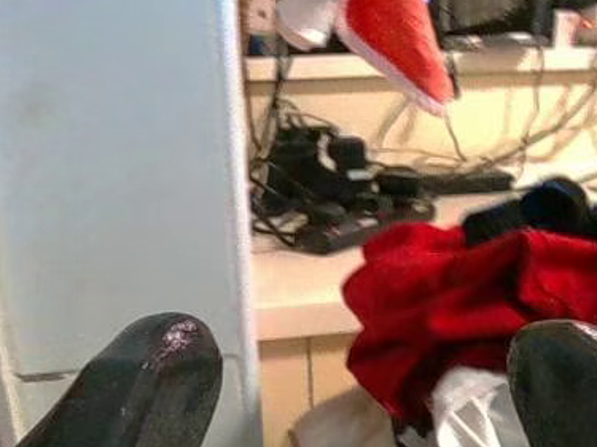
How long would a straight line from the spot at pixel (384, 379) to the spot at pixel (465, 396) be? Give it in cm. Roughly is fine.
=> The distance is about 5 centimeters.
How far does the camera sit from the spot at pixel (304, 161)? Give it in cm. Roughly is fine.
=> Somewhere near 97 centimeters.
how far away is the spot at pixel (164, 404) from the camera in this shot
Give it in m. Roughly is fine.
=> Depth: 0.08 meters.
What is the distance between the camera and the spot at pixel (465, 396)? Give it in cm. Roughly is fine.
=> Roughly 30 centimeters.
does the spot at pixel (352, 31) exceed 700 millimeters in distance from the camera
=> no
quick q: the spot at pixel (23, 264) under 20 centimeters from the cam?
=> no
